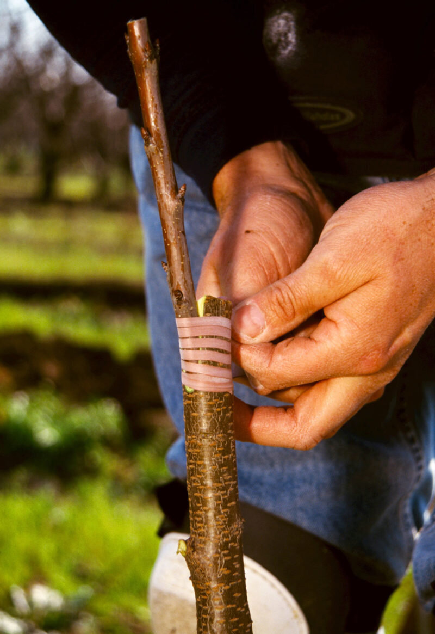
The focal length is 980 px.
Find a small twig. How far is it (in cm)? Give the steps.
Pixel: (162, 168)
Opposite edges: (137, 21), (187, 315)
Apparent size = √((187 - 137)² + (315 - 21)²) = 298 px
Physical size ≈ 14.0 cm
Distance from the camera = focal length · physical size / apparent size = 980 · 14.0 / 298 = 46.0 cm
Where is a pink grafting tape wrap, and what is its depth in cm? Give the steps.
Pixel: (205, 352)
Opposite edges: (200, 317), (211, 391)
Apparent size = √((211 - 200)² + (391 - 317)²) = 75 px
Physical size ≈ 3.6 cm
Distance from the camera = focal length · physical size / apparent size = 980 · 3.6 / 75 = 47.0 cm
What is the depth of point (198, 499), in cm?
47.2
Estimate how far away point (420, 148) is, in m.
0.60
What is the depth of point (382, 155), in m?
0.62
